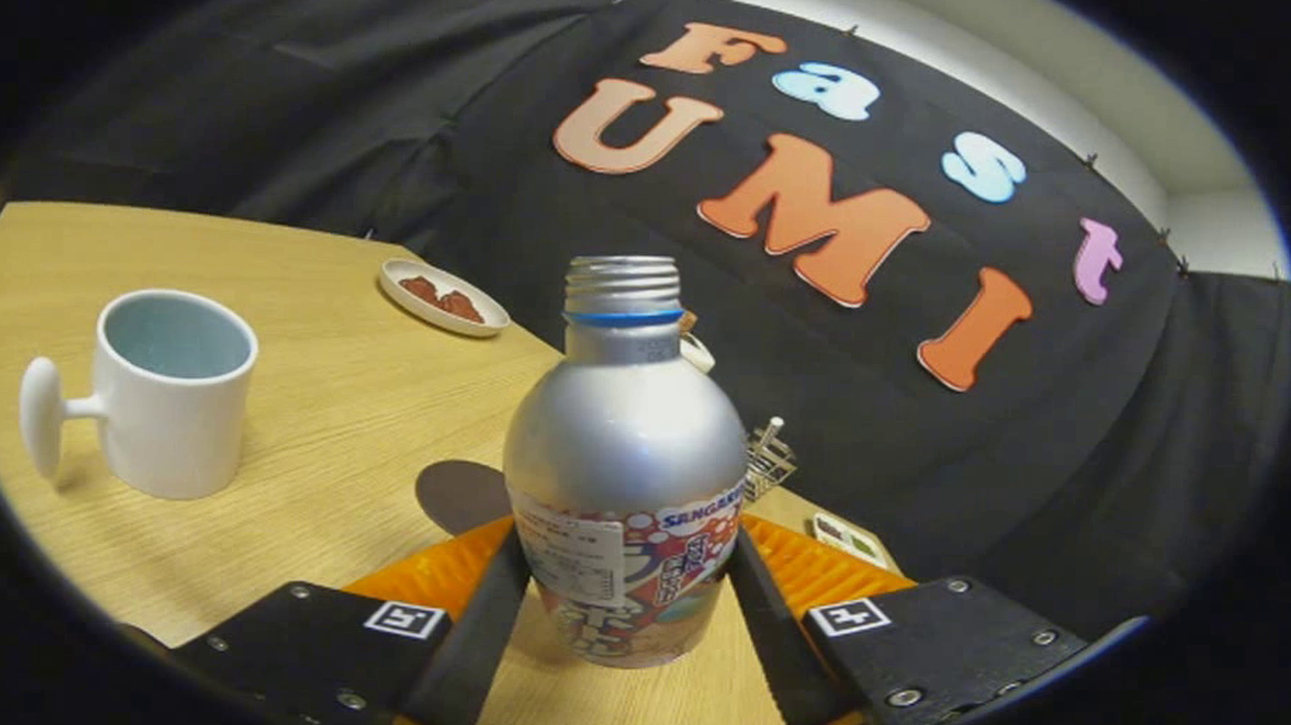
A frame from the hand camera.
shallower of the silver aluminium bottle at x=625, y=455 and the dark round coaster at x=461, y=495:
the silver aluminium bottle
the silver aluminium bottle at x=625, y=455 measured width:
2.3 inches
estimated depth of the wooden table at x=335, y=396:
12.1 inches
